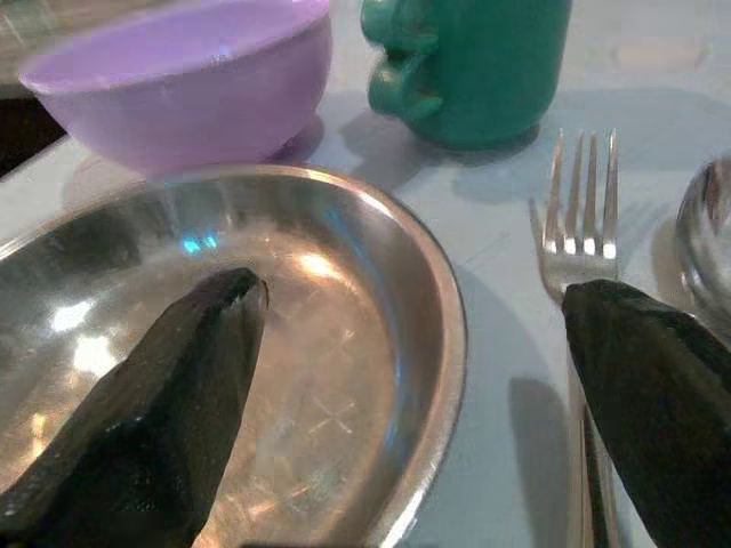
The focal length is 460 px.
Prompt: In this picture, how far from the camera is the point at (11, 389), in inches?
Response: 5.6 inches

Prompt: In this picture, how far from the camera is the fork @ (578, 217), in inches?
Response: 6.4 inches

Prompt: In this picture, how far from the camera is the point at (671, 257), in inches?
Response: 5.8 inches

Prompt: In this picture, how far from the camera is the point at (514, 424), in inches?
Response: 4.5 inches

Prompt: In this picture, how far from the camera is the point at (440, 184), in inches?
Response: 7.8 inches

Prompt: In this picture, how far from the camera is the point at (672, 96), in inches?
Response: 9.1 inches

